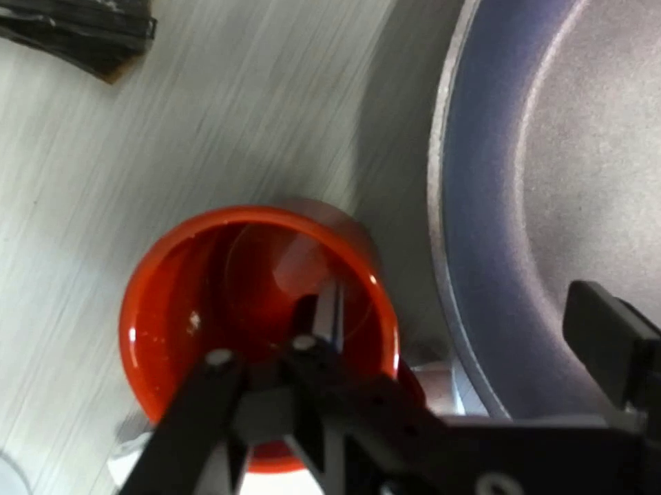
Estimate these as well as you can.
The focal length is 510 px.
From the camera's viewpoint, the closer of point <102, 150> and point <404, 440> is point <404, 440>.
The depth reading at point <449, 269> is 0.174 m.
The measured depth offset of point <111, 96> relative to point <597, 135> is 0.035 m.
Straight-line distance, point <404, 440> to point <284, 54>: 0.188 m.
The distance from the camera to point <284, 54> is 0.227 m.
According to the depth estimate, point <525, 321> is 0.214 m from the camera.
